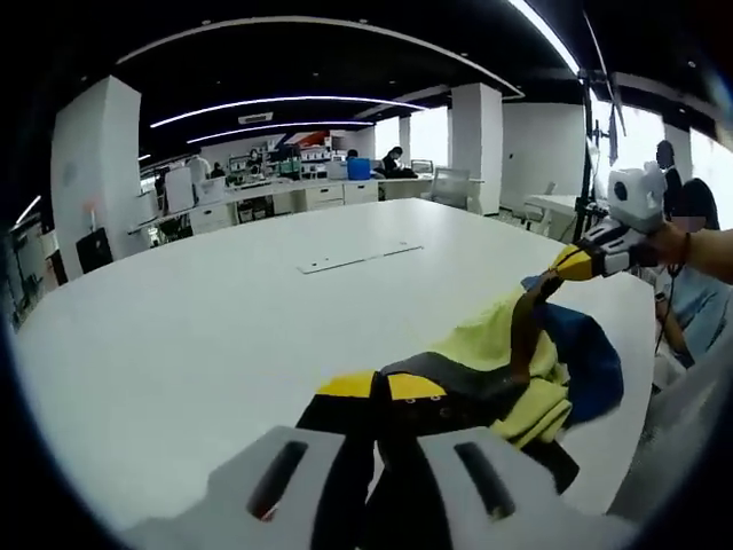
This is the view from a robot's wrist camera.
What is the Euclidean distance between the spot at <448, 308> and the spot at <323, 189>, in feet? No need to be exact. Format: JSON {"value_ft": 7}
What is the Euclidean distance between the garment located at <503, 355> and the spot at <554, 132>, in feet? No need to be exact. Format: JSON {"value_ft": 18}
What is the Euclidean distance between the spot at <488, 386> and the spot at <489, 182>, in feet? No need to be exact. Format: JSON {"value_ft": 16}
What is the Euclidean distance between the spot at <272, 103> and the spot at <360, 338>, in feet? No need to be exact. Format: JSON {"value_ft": 21}
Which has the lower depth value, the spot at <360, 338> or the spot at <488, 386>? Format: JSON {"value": "spot at <488, 386>"}
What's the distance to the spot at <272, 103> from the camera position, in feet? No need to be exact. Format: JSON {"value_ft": 15}
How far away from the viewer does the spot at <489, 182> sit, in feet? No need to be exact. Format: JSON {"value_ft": 14}
